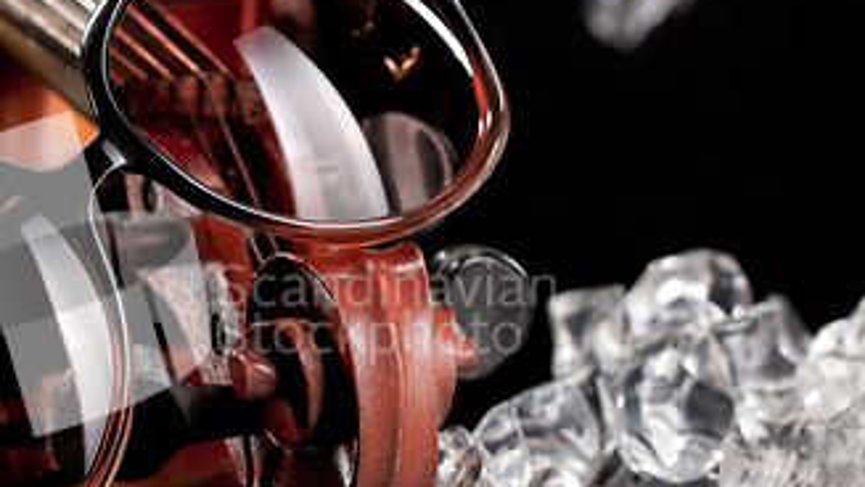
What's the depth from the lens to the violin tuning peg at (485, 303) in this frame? 0.264 meters
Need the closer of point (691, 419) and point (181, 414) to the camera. Point (181, 414)
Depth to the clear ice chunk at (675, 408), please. 0.294 meters
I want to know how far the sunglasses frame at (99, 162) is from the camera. 0.257 meters
